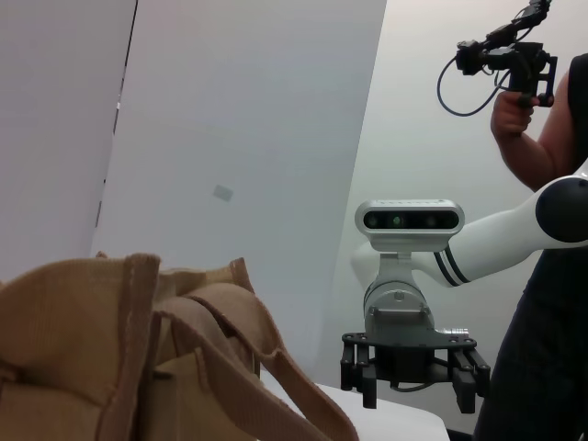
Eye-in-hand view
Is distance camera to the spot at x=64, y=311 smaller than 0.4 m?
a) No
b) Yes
b
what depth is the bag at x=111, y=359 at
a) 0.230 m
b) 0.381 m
a
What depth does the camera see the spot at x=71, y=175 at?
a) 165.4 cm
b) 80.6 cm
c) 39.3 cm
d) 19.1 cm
b
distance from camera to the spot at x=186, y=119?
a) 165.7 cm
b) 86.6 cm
b
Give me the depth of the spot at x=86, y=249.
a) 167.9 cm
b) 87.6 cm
b
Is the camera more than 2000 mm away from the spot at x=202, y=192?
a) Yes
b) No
b
